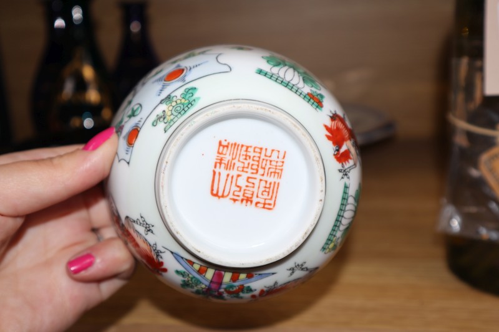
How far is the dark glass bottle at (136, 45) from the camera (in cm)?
49.8
